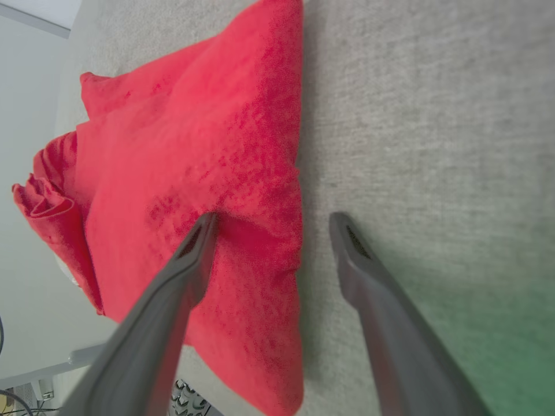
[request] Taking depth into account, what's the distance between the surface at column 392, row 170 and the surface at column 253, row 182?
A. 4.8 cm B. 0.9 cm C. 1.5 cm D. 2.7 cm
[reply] A
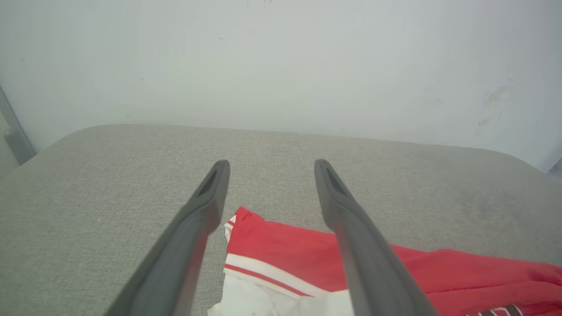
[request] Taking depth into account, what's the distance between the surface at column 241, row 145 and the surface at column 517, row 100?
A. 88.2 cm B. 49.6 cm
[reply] A
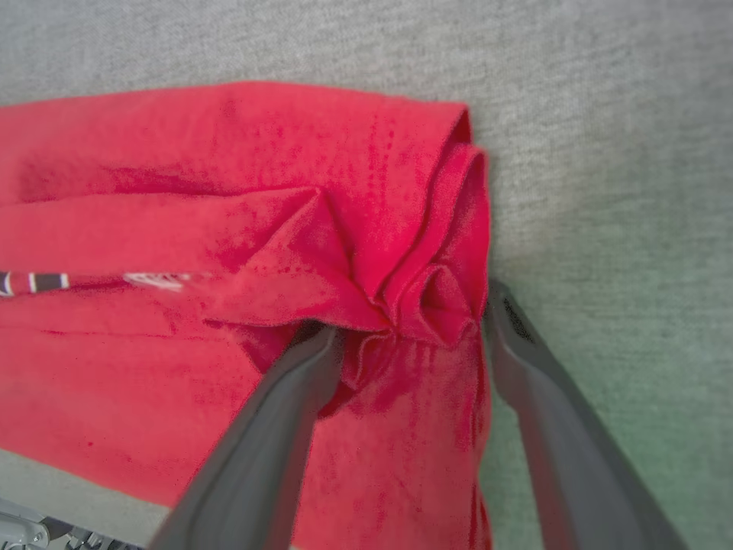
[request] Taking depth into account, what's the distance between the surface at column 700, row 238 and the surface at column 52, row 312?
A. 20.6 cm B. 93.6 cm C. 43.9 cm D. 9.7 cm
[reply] A
